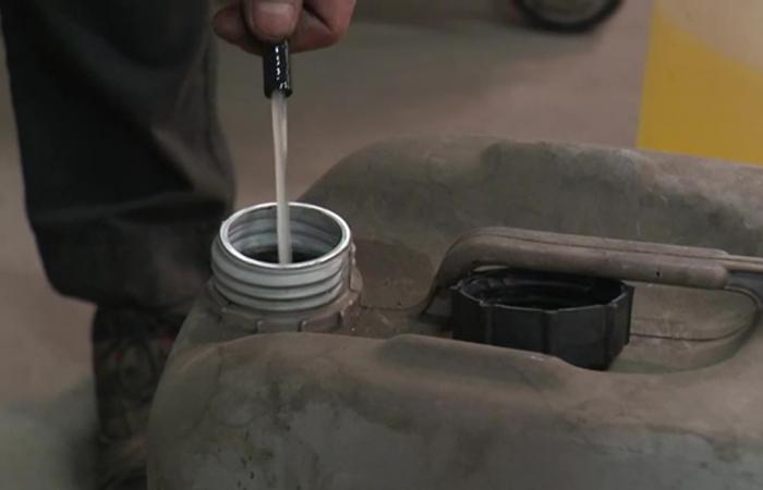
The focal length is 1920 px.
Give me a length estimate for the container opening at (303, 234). about 5.1 cm
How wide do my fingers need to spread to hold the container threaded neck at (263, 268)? about 5.7 cm
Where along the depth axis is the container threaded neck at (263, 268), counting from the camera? about 76.0 cm
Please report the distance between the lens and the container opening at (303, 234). about 80.2 cm
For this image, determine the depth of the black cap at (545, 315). about 74.3 cm
